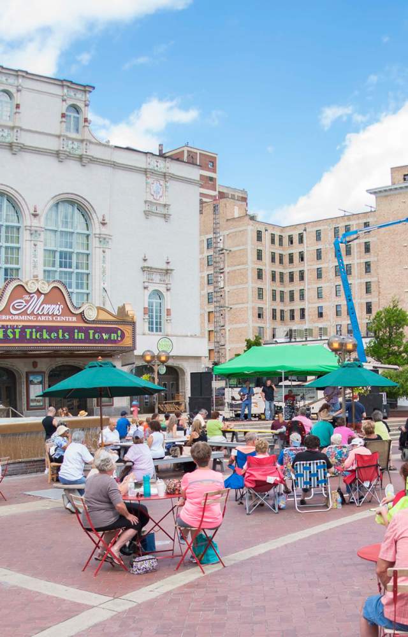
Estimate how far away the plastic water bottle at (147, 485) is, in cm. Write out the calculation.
Edges: (146, 474), (147, 497)
Physical size ≈ 30.1 cm
Size in the image = sqrt((147 - 146)^2 + (497 - 474)^2) = 23 px
Focal length ≈ 680 px
Distance from the camera = focal length * physical size / size in the image = 680 * 30.1 / 23 = 889.9 cm
